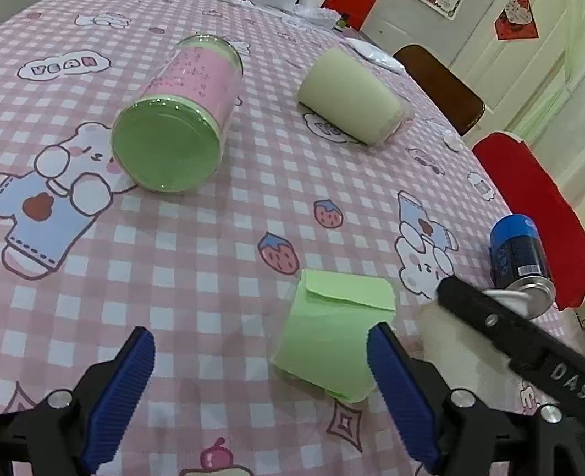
Question: Tell me the distance from the camera to point (x=261, y=71). A rough figure will do.
Answer: 0.38 meters

Question: Tell me the distance from the camera to point (x=82, y=179). A rough figure will do.
Answer: 0.18 meters

Question: Tell me the distance from the camera to point (x=61, y=359). A rough figure will do.
Answer: 0.12 meters

Question: Tell me the distance from the camera to point (x=15, y=257). A rough figure will do.
Answer: 0.13 meters

Question: Tell me the distance from the camera to point (x=263, y=65). A rough figure will do.
Answer: 0.40 meters

Question: Tell me the distance from the camera to point (x=301, y=20). A rough figure will do.
Answer: 0.66 meters

